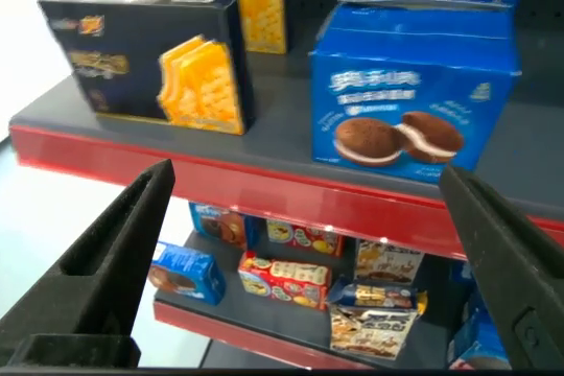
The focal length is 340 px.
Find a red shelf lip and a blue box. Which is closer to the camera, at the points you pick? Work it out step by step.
Red shelf lip: pixel (243, 338), depth ≈ 60.7 cm
Blue box: pixel (416, 68), depth ≈ 20.8 cm
Comparison: 20.8 < 60.7
Closer: blue box
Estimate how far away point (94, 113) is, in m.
0.34
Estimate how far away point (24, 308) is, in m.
0.07
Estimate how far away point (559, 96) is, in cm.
31.0
